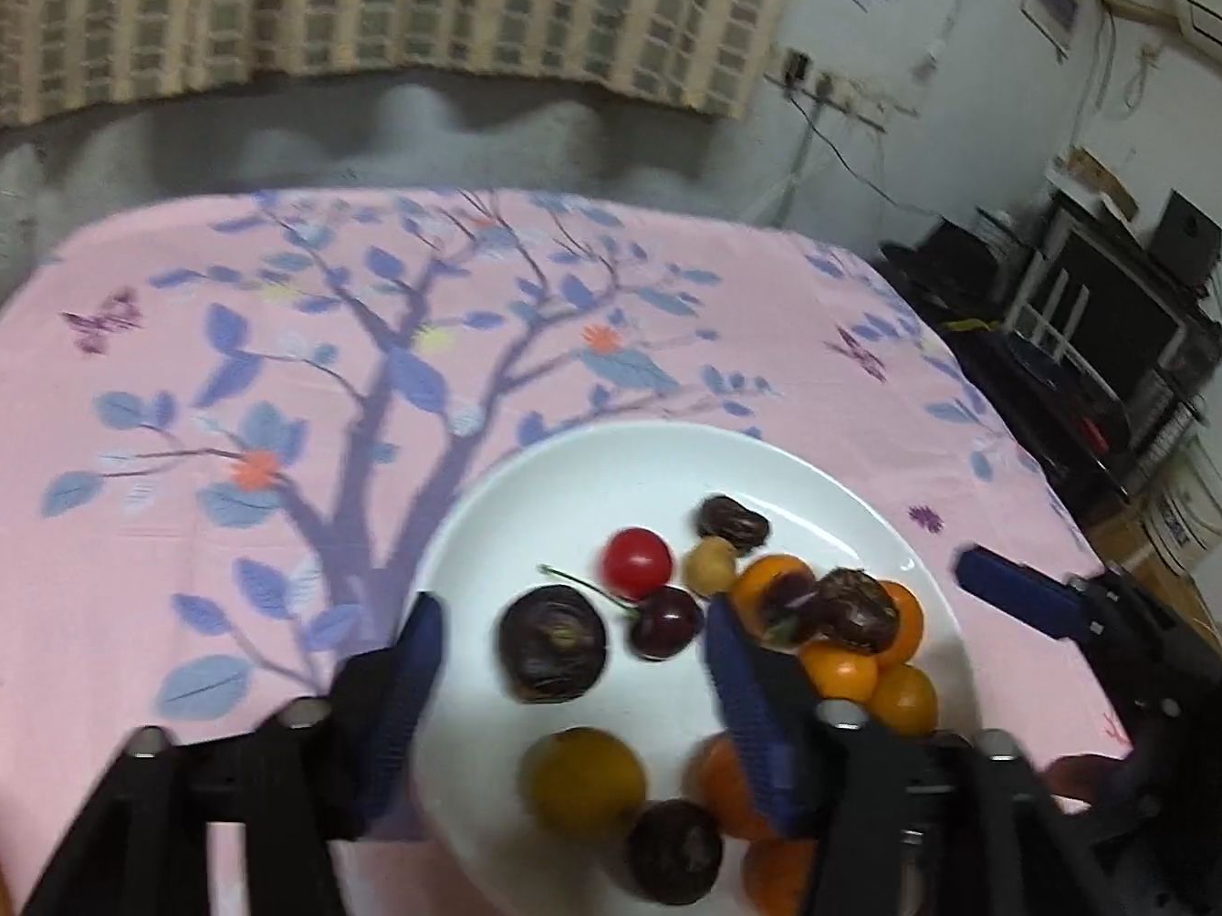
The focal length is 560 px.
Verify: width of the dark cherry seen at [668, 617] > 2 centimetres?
yes
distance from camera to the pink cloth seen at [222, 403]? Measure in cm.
approx. 25.9 centimetres
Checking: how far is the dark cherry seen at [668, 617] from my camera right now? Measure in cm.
approx. 20.6 centimetres
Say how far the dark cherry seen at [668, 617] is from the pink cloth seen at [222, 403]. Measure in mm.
approx. 248 millimetres
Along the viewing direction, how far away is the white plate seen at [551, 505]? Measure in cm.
approx. 24.5 centimetres
